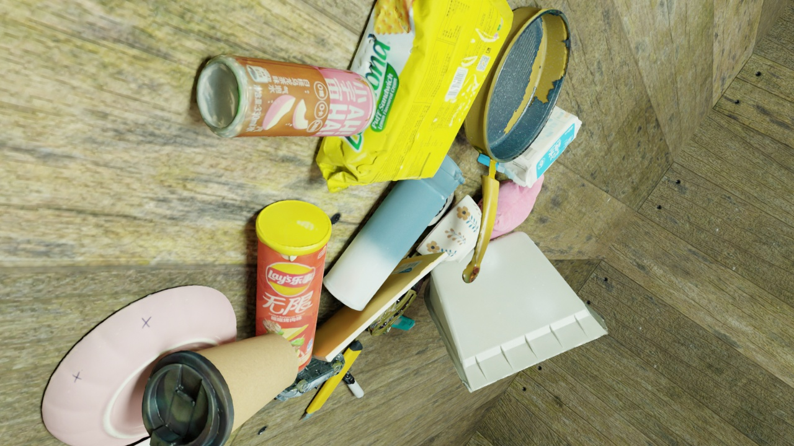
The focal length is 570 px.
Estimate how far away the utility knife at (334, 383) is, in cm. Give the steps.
Edge pixels: (358, 340), (305, 419)
Real size parallel to the image plane ≈ 15.6 cm
Apparent size = √((358 − 305)² + (419 − 340)²) = 95 px
Depth = focal length × real size ÷ apparent size = 570 × 15.6 ÷ 95 = 93.6 cm
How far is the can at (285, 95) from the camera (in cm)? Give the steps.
Edge pixels: (195, 95), (374, 95)
Real size parallel to the image plane ≈ 14.2 cm
Apparent size = 374 − 195 = 179 px
Depth = focal length × real size ÷ apparent size = 570 × 14.2 ÷ 179 = 45.2 cm
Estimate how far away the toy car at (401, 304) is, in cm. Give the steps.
Edge pixels: (366, 330), (423, 278)
Real size parallel to the image plane ≈ 12.1 cm
Apparent size = √((423 − 366)² + (330 − 278)²) = 77 px
Depth = focal length × real size ÷ apparent size = 570 × 12.1 ÷ 77 = 89.6 cm
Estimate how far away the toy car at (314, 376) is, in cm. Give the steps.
Edge pixels: (275, 398), (343, 355)
Real size parallel to the image plane ≈ 10.9 cm
Apparent size = √((343 − 275)² + (398 − 355)²) = 80 px
Depth = focal length × real size ÷ apparent size = 570 × 10.9 ÷ 80 = 77.7 cm
